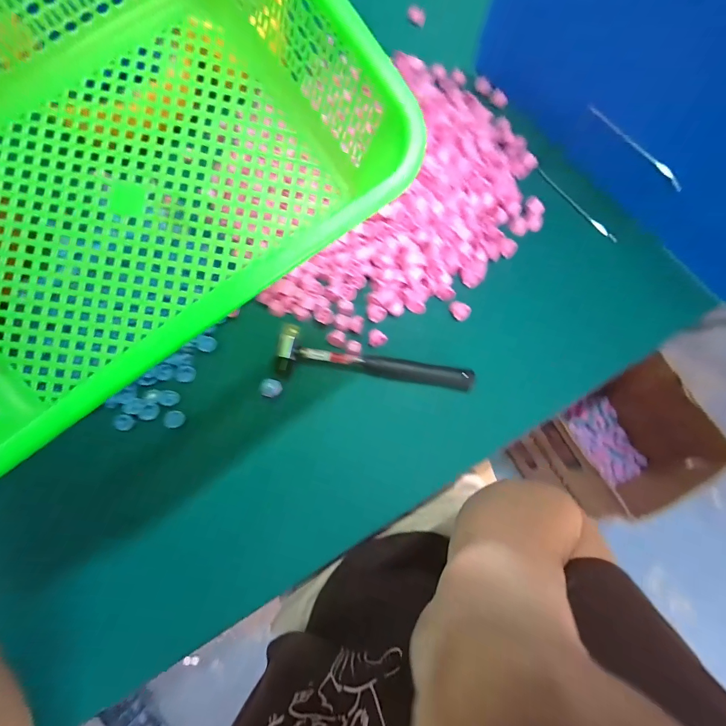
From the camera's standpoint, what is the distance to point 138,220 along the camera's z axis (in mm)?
267

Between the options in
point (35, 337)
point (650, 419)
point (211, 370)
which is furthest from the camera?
point (650, 419)

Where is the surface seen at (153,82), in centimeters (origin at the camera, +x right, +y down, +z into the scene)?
(-16.1, -21.5, 27.3)

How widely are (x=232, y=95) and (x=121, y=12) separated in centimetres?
8.9

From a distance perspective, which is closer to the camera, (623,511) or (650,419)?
(623,511)

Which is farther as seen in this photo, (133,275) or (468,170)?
(468,170)

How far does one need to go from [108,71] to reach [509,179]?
17.82 inches

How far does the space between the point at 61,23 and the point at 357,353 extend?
0.356 m

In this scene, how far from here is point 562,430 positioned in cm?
77.2

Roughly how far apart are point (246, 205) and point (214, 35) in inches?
5.23

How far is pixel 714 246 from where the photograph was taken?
679 mm

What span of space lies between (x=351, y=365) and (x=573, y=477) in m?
0.667

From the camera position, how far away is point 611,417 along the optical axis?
995 mm

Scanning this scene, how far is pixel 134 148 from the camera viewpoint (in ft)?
0.882

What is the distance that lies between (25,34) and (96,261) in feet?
0.495

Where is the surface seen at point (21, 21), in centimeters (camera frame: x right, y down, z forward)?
(-22.4, -22.4, 23.4)

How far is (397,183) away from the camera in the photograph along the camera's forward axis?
0.713 feet

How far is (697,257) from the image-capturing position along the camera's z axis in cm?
70.7

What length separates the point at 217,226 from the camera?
0.904 feet

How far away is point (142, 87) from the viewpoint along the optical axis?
0.888 ft

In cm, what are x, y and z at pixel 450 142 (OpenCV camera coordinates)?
(11.7, -29.5, 47.5)

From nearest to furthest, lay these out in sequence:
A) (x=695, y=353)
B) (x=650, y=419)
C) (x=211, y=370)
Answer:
(x=211, y=370) < (x=650, y=419) < (x=695, y=353)
